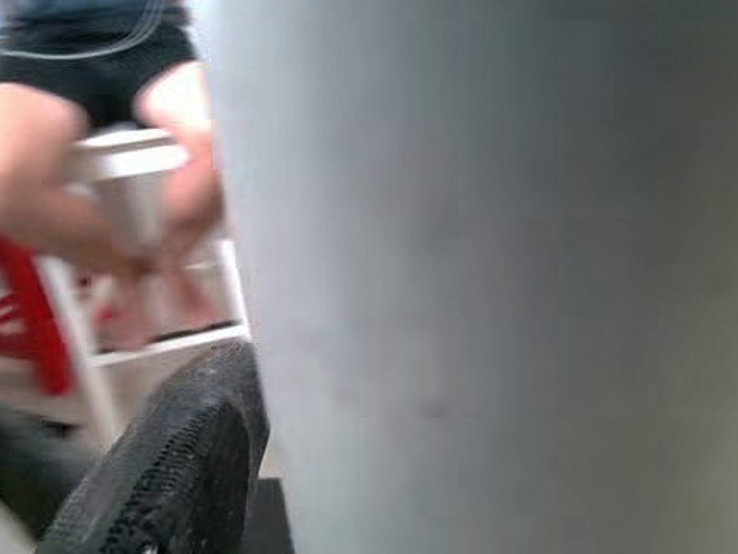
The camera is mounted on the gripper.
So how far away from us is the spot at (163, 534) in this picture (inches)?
approximately 2.3 inches
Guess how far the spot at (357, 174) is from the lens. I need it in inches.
approximately 1.7 inches
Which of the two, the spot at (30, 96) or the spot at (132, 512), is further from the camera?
the spot at (30, 96)
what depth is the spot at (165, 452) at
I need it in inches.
approximately 2.6 inches
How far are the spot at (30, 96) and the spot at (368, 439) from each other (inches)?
approximately 40.6 inches
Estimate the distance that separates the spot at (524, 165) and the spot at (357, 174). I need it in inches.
approximately 0.4 inches
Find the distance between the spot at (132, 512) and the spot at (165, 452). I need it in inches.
approximately 0.3 inches
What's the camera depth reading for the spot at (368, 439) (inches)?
approximately 2.1 inches
